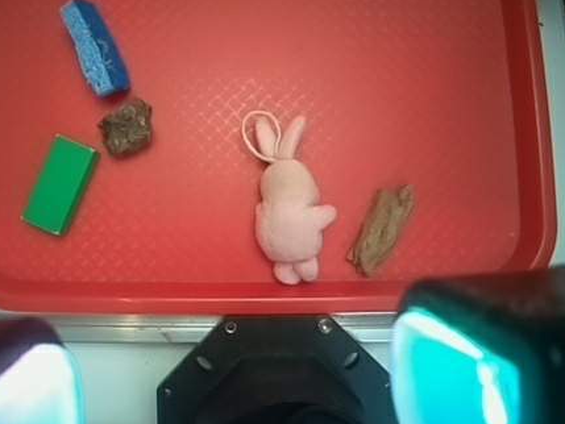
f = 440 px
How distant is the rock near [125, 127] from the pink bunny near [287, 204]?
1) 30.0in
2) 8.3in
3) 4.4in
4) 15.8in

3) 4.4in

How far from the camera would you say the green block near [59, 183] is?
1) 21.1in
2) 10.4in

2) 10.4in

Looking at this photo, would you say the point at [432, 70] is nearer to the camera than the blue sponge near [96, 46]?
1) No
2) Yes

1) No

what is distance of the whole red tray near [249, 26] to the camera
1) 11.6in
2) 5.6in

1) 11.6in

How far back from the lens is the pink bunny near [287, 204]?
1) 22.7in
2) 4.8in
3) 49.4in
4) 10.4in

4) 10.4in

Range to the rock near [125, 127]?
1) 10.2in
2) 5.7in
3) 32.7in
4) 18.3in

1) 10.2in

